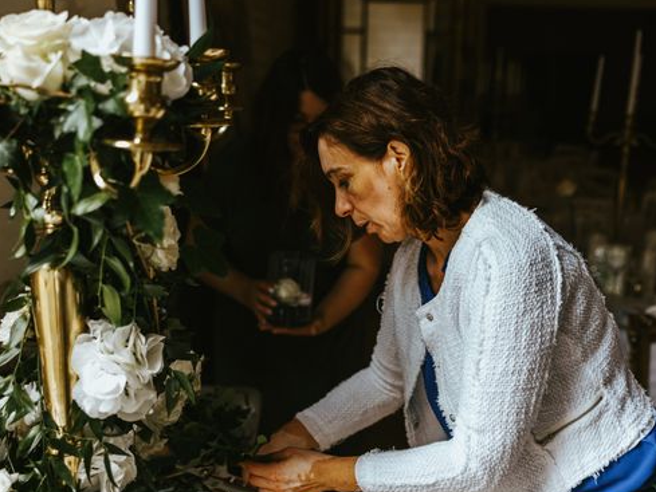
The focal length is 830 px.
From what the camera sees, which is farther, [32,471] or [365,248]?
[365,248]

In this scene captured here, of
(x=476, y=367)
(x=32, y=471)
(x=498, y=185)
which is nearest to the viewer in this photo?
(x=32, y=471)

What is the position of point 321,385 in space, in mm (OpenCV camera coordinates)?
(-18, 380, 2256)

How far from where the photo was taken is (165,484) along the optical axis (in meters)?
1.15

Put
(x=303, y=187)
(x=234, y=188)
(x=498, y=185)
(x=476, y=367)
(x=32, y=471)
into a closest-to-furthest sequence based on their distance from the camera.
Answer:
(x=32, y=471) < (x=476, y=367) < (x=303, y=187) < (x=234, y=188) < (x=498, y=185)

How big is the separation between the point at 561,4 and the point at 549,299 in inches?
260

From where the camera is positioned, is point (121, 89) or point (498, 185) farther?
point (498, 185)

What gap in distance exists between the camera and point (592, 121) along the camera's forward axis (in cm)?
350

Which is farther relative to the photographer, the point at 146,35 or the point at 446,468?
the point at 446,468

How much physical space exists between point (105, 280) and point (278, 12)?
4.62m

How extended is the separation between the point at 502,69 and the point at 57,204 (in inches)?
283

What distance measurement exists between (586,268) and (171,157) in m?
0.67

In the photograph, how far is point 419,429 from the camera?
1.46 m

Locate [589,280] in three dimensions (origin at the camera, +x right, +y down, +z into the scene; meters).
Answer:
(0.38, 0.05, 1.21)

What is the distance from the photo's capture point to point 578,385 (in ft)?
3.98

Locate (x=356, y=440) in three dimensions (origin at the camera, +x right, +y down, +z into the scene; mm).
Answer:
(85, 588, 2502)

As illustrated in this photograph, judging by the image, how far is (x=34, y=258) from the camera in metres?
0.84

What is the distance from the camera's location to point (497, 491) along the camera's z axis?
1.27 metres

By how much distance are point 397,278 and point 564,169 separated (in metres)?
4.79

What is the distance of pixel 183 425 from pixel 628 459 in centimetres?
66

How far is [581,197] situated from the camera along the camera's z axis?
4.69 m

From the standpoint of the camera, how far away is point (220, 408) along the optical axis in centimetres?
125

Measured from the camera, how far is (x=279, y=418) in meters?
2.26
